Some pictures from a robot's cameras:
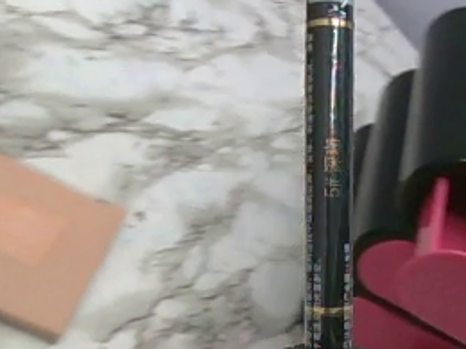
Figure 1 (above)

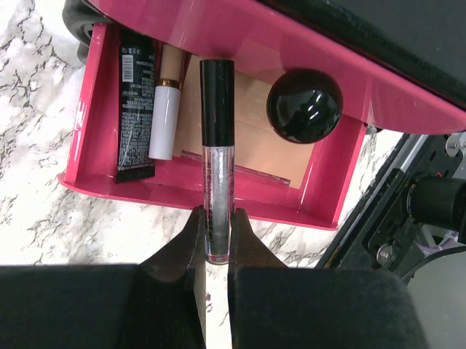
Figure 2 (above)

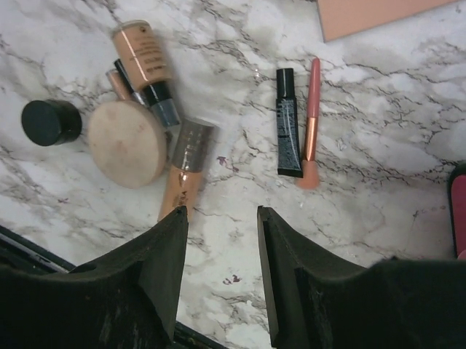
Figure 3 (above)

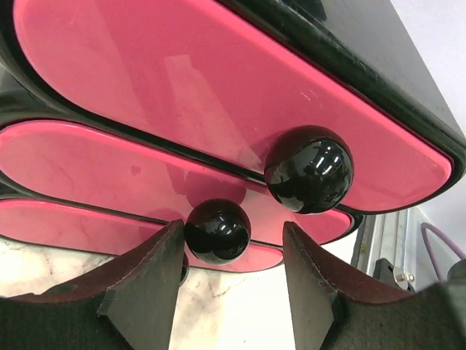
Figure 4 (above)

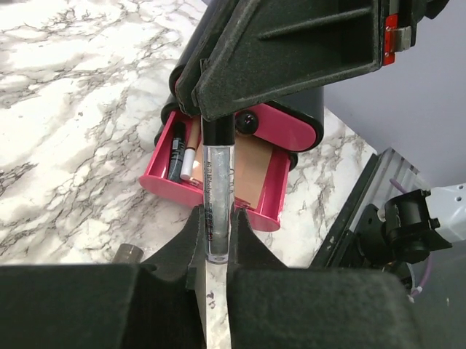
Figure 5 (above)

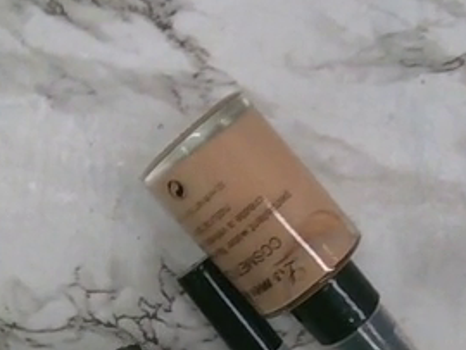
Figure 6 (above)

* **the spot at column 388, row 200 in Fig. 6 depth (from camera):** 21.3 cm
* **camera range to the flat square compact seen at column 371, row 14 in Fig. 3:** 22.7 cm
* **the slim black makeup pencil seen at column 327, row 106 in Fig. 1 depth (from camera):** 14.2 cm
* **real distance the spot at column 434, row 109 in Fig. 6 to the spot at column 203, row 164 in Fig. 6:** 8.6 cm
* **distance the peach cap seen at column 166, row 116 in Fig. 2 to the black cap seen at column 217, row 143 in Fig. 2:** 5.2 cm
